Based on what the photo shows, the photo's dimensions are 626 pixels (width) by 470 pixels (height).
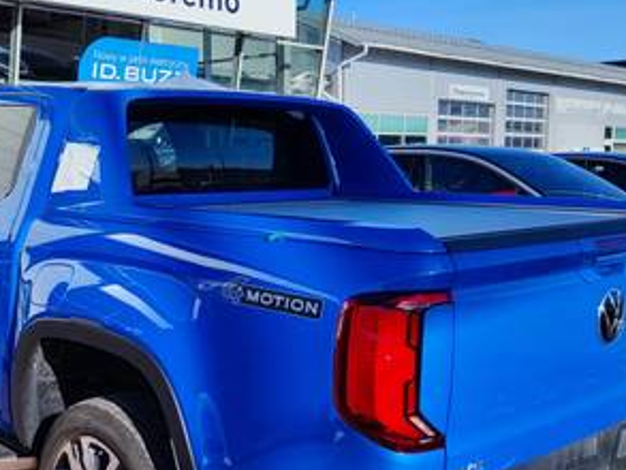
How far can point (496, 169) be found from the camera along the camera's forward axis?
7.43m

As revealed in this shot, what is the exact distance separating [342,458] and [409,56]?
2512cm

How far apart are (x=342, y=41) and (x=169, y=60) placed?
8546mm

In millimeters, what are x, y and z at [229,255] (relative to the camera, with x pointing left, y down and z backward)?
(233, 57, -2378)

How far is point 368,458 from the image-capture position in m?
2.15

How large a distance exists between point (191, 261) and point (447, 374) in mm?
792

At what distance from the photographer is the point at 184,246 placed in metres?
2.50

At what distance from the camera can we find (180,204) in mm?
3216

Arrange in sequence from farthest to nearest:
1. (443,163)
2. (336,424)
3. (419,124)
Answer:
(419,124) → (443,163) → (336,424)

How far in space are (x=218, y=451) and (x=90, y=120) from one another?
1.41m

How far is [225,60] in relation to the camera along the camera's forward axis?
16.8 m

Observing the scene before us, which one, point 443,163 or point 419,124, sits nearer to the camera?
point 443,163

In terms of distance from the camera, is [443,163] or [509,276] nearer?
[509,276]

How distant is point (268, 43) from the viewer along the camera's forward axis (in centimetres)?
1748

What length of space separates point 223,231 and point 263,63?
15.5 meters

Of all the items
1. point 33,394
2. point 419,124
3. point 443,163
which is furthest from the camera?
point 419,124

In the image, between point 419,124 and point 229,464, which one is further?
point 419,124

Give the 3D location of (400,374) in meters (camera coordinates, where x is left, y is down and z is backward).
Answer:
(-0.21, 0.35, -2.13)

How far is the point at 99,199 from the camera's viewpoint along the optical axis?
3006 mm

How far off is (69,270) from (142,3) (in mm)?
12349

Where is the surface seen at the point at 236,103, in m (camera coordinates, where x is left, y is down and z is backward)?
(0.34, -0.57, -3.79)

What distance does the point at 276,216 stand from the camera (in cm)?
254

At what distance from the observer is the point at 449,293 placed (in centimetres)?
219
